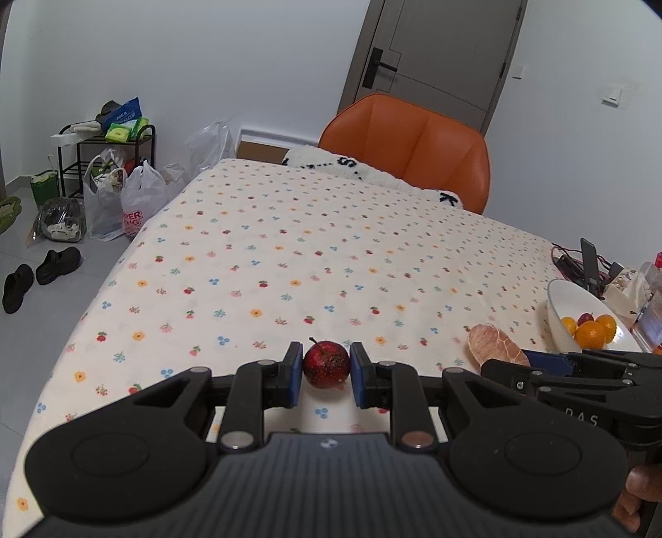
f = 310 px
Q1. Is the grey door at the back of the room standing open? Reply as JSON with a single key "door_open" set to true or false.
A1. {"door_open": false}

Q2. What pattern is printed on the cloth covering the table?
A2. small colourful flowers and strawberries

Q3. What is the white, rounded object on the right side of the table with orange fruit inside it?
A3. It is a white bowl.

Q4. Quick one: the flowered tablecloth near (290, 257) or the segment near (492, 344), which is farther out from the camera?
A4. the flowered tablecloth

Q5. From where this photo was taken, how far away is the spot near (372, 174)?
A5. 74.6 cm

